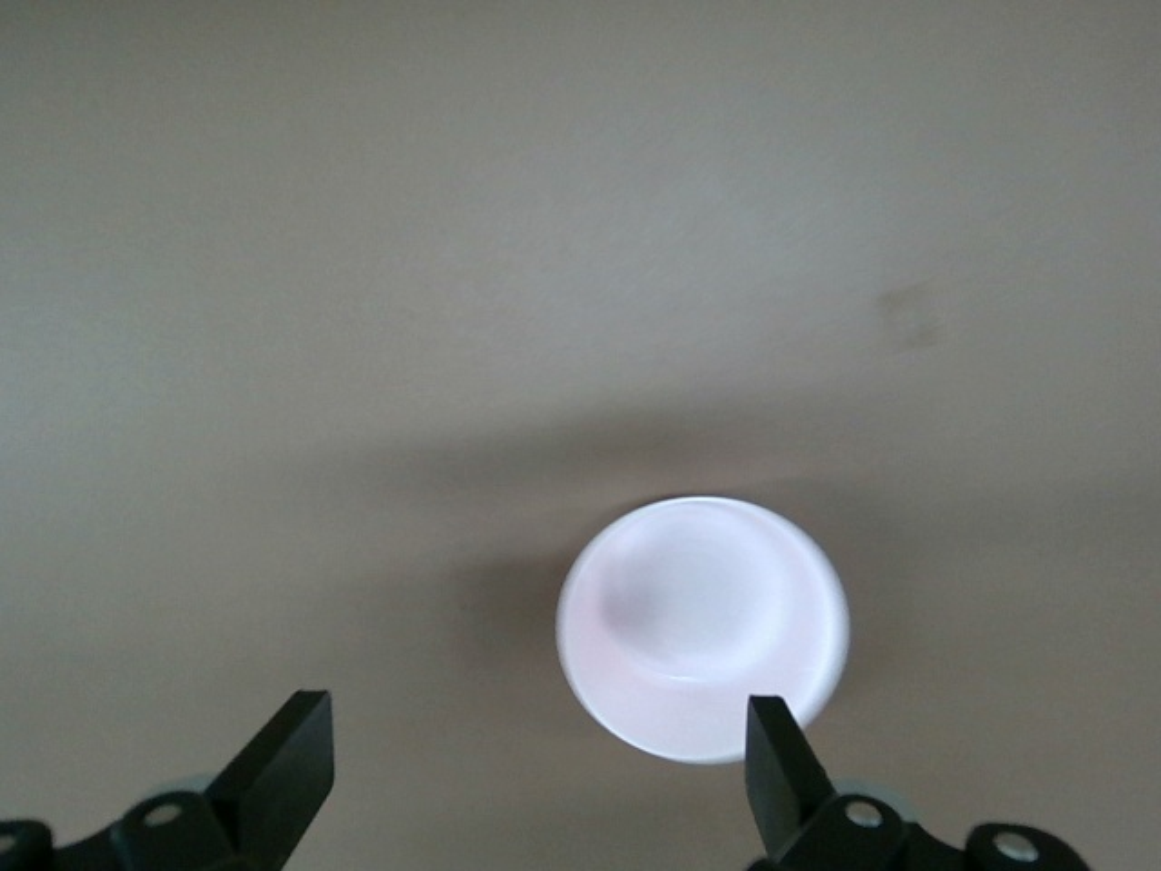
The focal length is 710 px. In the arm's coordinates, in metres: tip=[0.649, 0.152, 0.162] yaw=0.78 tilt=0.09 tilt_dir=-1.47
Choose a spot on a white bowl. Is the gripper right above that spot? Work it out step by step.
White bowl: pixel (702, 603)
Where the gripper would land: (586, 514)
Offset right in the image ≈ 0.056 m
Offset up in the image ≈ -0.043 m
Image right, in the arm's axes = (cos(yaw), sin(yaw)) = (cos(0.78), sin(0.78)) = (0.711, 0.703)
Image up, in the arm's axes = (-sin(yaw), cos(yaw)) = (-0.703, 0.711)
Move = offset right × image right + offset up × image up = 0.056 × (0.711, 0.703) + (-0.043) × (-0.703, 0.711) = (0.070, 0.009) m
Target = tip + move = (0.649, 0.152) + (0.070, 0.009) = (0.719, 0.161) m
Length of the move = √(0.070² + 0.009²) = 0.071 m
Lined up (within 0.02 m)? 0.071 ≥ 0.02, so no
